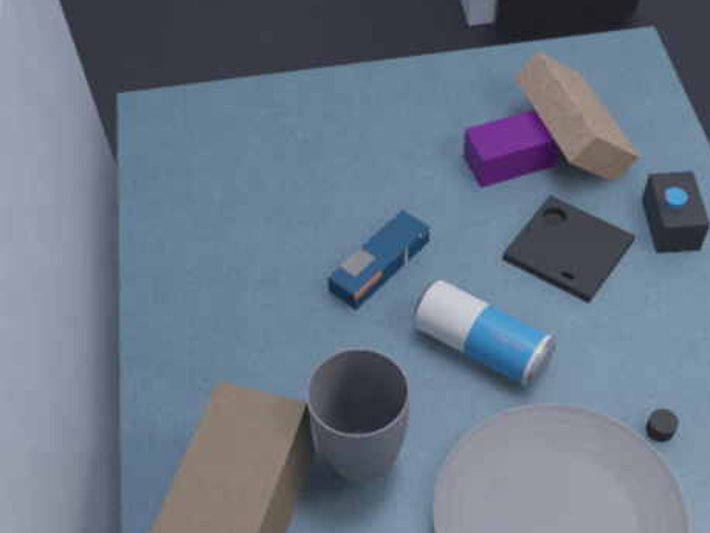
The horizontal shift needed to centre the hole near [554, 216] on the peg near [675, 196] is 5 inches.
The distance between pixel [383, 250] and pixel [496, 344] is 7 inches.
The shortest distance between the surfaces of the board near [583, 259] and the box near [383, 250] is 3 inches.
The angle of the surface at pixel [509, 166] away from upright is 0 degrees.
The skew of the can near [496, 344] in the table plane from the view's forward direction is 52 degrees.
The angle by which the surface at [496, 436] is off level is 28 degrees.
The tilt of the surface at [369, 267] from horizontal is 1 degree.
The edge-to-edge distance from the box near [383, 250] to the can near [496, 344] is 2 inches.
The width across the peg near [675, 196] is 1 inch.
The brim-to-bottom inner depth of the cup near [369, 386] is 4 inches.
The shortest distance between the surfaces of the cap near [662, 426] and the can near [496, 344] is 4 inches.
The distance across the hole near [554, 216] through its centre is 1 inch.
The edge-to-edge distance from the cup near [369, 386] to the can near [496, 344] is 4 inches.
